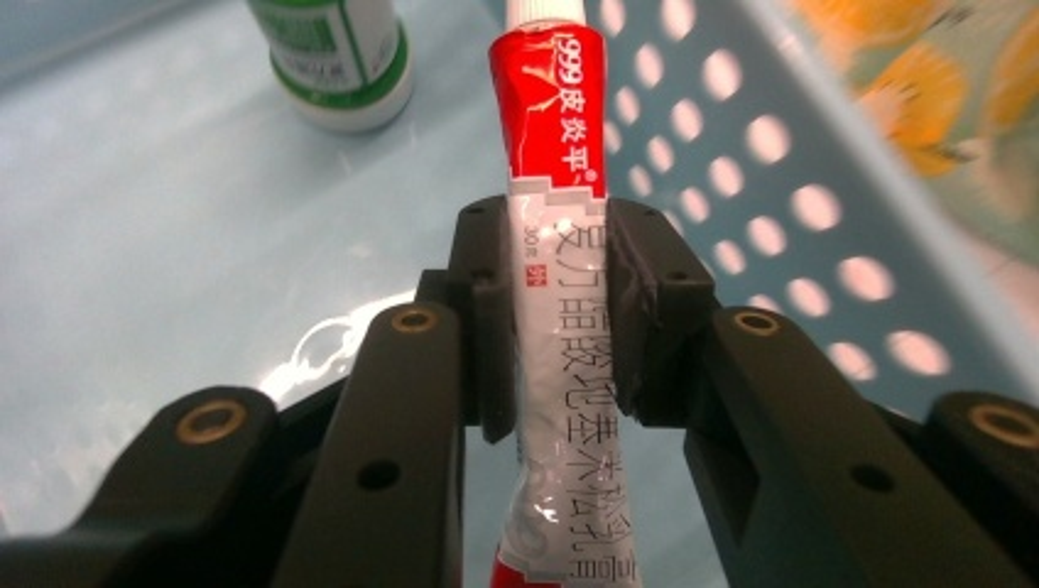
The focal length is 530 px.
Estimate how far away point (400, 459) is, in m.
0.055
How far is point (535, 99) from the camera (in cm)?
8.3
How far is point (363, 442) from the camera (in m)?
0.056
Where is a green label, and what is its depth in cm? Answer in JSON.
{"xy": [336, 62], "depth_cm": 13.4}
